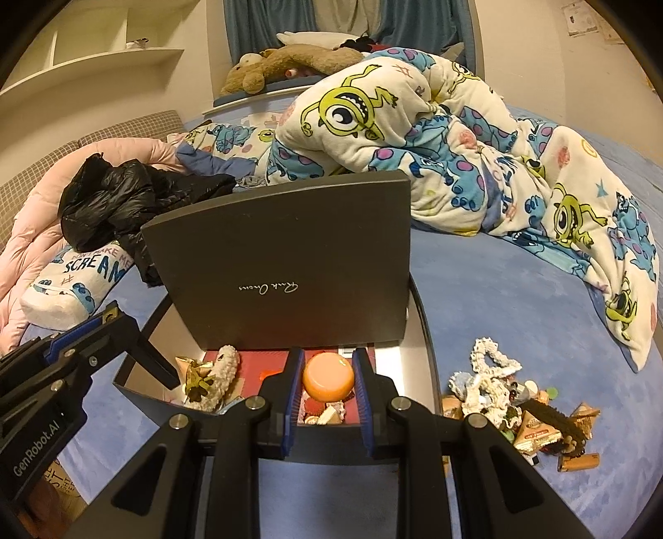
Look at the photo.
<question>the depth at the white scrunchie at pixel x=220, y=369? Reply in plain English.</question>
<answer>The scene depth at the white scrunchie at pixel x=220, y=369 is 29.5 centimetres.</answer>
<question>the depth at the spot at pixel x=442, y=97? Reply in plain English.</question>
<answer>The scene depth at the spot at pixel x=442, y=97 is 58.2 centimetres.</answer>
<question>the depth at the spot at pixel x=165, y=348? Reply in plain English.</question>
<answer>The scene depth at the spot at pixel x=165, y=348 is 28.0 centimetres.</answer>
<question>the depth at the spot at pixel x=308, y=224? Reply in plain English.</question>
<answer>The scene depth at the spot at pixel x=308, y=224 is 23.3 centimetres.</answer>
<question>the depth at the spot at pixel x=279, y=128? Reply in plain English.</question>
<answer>The scene depth at the spot at pixel x=279, y=128 is 56.2 centimetres.</answer>
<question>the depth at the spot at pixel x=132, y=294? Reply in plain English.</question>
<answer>The scene depth at the spot at pixel x=132, y=294 is 51.0 centimetres.</answer>
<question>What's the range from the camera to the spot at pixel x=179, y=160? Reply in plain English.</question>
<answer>The spot at pixel x=179, y=160 is at a depth of 102.3 centimetres.</answer>
